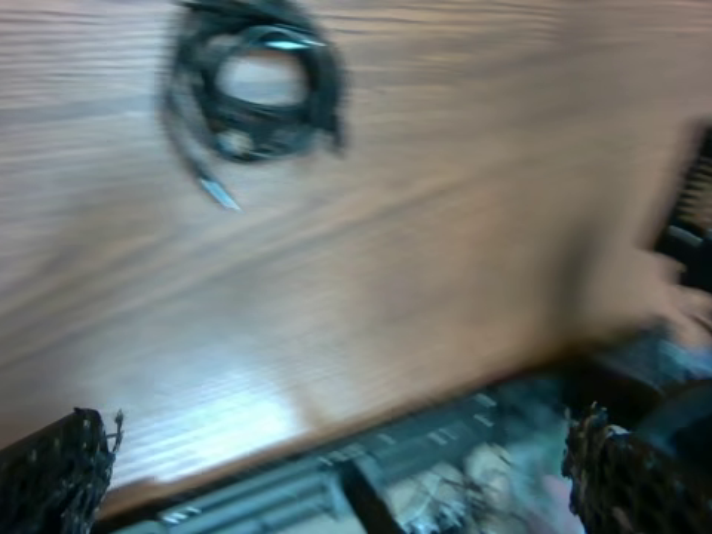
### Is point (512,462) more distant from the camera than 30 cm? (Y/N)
Y.

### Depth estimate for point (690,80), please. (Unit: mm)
497 mm.

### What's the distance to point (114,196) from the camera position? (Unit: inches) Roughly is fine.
13 in.

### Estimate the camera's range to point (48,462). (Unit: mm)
77 mm.

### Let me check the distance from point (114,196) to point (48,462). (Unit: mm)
279 mm.

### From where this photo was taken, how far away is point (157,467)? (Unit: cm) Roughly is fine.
37 cm.

